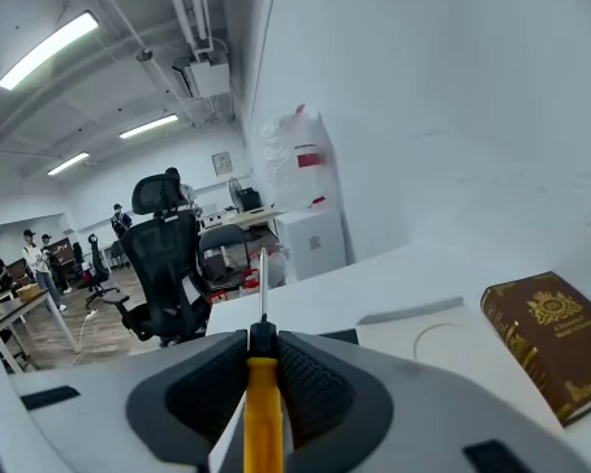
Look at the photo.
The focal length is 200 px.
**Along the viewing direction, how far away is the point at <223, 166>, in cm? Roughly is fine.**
437 cm

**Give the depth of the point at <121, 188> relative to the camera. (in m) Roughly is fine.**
3.63 m

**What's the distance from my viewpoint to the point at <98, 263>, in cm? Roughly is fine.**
240 cm

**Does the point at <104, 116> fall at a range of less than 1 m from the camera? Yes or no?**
no

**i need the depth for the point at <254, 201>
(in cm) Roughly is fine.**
485 cm

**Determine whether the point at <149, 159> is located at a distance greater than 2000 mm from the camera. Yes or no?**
yes

